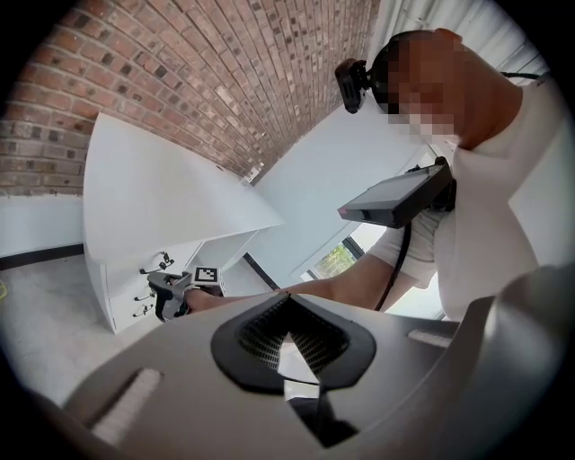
farther one between point <243, 113> and point <352, 157>: point <352, 157>
depth reading for point <264, 120>: 34 inches
camera-to-point <195, 228> distance: 12 inches
point <327, 228> → point <216, 252> length: 45 inches
which farther point <216, 252> vs point <327, 228>: point <327, 228>
point <254, 250> depth: 65 inches
